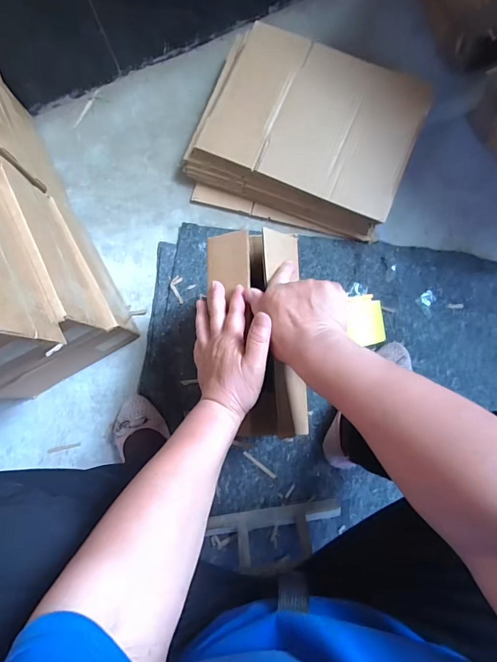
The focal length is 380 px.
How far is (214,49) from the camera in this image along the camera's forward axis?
81.6 cm

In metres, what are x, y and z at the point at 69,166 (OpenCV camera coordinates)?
(-0.372, -0.340, 0.781)

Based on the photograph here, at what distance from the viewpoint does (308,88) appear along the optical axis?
736 millimetres

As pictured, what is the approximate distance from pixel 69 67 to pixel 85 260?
431mm

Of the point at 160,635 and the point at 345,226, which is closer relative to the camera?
the point at 160,635

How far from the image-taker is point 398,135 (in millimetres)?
693

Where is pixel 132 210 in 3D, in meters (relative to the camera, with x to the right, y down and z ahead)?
(-0.239, -0.249, 0.775)

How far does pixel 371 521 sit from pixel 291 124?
0.683 meters

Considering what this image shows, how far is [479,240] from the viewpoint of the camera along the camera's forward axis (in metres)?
0.756

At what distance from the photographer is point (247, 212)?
772 mm

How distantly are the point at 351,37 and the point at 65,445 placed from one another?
107.0 cm

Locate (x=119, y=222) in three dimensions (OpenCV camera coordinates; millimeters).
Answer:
(-263, -220, 766)

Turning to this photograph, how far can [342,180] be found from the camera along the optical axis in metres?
0.698

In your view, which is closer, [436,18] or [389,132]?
[389,132]

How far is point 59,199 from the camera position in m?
0.667

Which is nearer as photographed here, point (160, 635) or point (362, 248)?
point (160, 635)

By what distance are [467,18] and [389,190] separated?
403 mm

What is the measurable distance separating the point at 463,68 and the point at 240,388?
870 mm

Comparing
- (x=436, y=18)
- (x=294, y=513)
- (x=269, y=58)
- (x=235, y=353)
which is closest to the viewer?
(x=235, y=353)

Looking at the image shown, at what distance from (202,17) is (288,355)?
31.56 inches

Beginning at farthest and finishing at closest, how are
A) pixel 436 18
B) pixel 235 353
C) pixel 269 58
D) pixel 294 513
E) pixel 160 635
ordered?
1. pixel 436 18
2. pixel 269 58
3. pixel 294 513
4. pixel 235 353
5. pixel 160 635

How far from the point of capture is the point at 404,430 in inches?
10.60

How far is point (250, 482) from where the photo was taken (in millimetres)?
674
